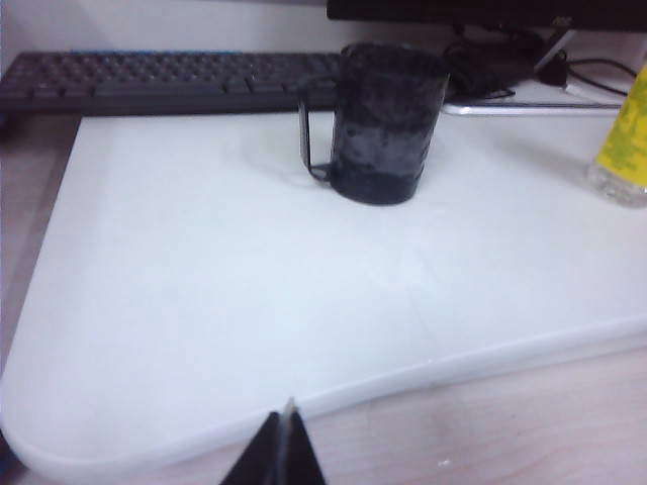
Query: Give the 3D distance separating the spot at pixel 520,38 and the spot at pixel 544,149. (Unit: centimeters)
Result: About 24 centimeters.
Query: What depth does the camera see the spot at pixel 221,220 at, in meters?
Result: About 0.31 meters.
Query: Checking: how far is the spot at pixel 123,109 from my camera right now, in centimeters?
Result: About 41 centimeters.
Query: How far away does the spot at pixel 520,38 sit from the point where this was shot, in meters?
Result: About 0.61 meters.
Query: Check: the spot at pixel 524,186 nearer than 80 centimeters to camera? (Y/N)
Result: Y.
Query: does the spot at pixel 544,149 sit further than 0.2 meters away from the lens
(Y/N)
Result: Y.
